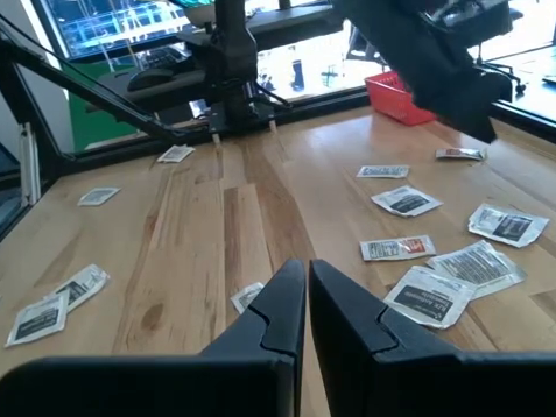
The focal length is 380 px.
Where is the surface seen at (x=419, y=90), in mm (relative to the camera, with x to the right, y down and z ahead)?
(143, -120, 383)

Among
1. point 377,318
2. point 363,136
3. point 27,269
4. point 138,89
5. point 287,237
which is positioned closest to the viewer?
point 377,318

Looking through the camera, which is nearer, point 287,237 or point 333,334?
point 333,334

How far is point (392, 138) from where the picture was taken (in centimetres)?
56.2

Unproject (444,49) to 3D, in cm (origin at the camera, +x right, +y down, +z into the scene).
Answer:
(16.2, -15.5, 36.7)

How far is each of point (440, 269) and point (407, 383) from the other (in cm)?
28.9

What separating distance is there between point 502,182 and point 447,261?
0.15 meters

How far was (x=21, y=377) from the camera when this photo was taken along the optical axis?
0.04 meters

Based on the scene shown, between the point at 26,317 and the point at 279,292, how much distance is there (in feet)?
1.22

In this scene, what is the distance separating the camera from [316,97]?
74.6 centimetres

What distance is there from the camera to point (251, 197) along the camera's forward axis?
0.48 metres

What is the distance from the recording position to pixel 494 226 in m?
0.34

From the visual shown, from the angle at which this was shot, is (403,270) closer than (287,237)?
Yes

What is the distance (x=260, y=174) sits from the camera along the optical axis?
1.775ft

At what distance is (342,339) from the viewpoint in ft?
0.23

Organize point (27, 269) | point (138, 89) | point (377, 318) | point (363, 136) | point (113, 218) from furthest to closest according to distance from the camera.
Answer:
point (138, 89), point (363, 136), point (113, 218), point (27, 269), point (377, 318)

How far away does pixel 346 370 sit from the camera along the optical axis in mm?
69

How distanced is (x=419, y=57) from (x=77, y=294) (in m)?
0.41

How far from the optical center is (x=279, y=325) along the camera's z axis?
0.219ft

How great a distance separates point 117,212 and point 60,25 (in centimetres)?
338.1

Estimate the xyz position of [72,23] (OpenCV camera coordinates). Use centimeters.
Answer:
(-171.8, -154.7, 312.6)

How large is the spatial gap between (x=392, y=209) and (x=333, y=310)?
0.34m

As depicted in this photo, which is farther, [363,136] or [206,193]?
[363,136]
